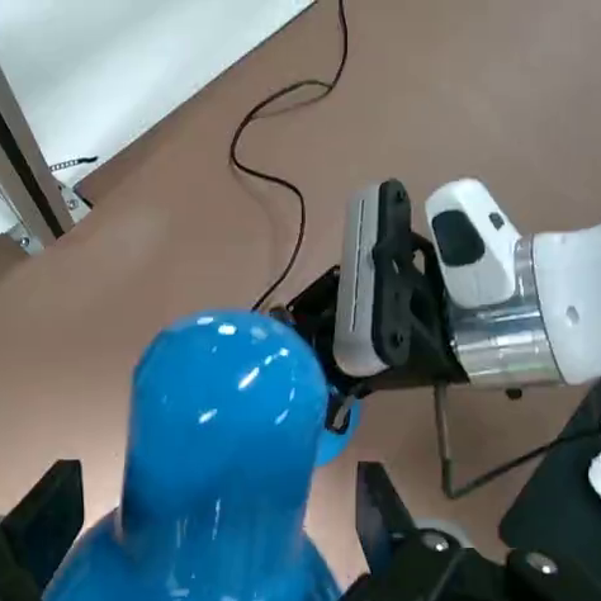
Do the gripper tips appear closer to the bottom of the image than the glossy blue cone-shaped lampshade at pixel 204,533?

no

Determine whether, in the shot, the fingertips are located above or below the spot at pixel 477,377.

below

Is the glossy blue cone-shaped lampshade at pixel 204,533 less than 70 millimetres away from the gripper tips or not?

yes

